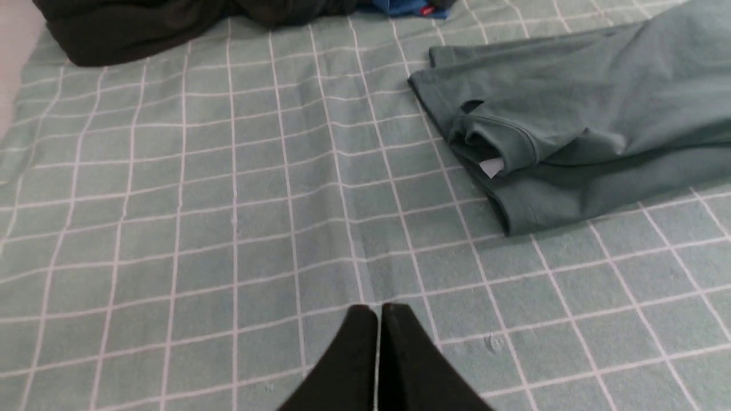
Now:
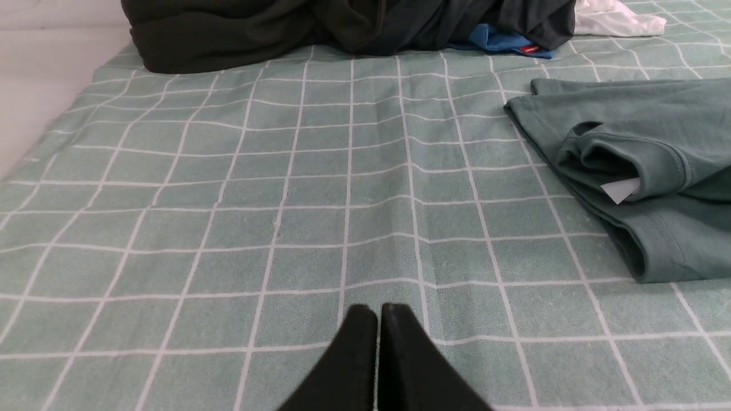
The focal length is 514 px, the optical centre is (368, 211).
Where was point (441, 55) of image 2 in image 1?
[349, 22]
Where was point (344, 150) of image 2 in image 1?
[278, 139]
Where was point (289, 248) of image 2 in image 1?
[248, 242]
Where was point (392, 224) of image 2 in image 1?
[326, 210]
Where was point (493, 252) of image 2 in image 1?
[405, 224]
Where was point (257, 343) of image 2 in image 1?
[239, 326]
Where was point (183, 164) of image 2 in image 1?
[138, 170]
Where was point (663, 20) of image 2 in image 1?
out of view
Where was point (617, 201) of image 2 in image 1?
[490, 176]
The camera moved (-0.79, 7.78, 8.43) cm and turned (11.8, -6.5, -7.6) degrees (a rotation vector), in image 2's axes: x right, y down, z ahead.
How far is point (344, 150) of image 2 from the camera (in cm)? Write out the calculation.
Match in image 1: (278, 139)
Lens distortion: small
Corrected for the turn = (278, 139) rotated by (-11.8, 6.5, 7.6) degrees = (341, 238)
Disparity in y = 238 - 150 = 88 px
Pixels from centre = 238 - 211 = 27 px
Depth = (focal length * move down - pixels from centre * move ahead) / disparity = (514 * 7.78 - 27 * 8.43) / 88 = (3998.92 - 227.61) / 88 = 3771.31 / 88 = 42.9 cm
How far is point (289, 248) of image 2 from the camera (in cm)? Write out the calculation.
Match in image 1: (248, 242)
Lens distortion: small
Corrected for the turn = (248, 242) rotated by (-11.8, 6.5, 7.6) degrees = (295, 336)
Disparity in y = 336 - 248 = 88 px
Pixels from centre = 336 - 211 = 125 px
Depth = (focal length * move down - pixels from centre * move ahead) / disparity = (514 * 7.78 - 125 * 8.43) / 88 = (3998.92 - 1053.75) / 88 = 2945.17 / 88 = 33.5 cm
